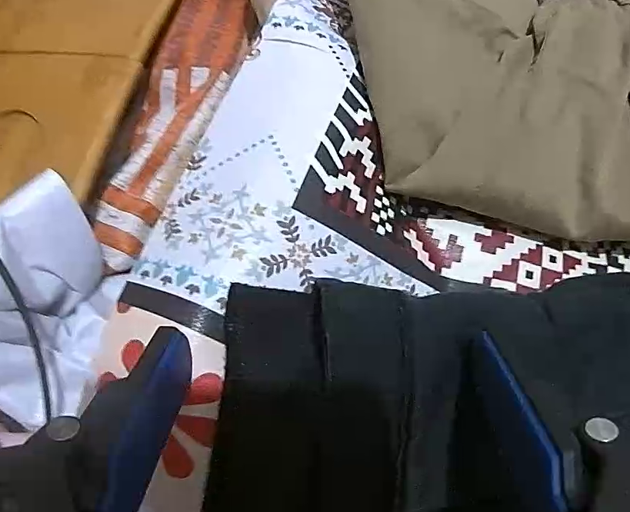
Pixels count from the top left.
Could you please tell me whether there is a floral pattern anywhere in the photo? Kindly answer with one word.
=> Yes
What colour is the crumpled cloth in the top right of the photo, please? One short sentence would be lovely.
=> The cloth is khaki brown.
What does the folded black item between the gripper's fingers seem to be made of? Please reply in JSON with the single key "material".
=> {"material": "fabric"}
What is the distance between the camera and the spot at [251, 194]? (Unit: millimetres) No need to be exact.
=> Its depth is about 147 millimetres.
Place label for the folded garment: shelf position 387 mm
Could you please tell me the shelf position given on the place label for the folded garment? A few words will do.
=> 387 mm
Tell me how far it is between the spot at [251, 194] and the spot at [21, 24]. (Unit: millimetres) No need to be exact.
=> 287 millimetres
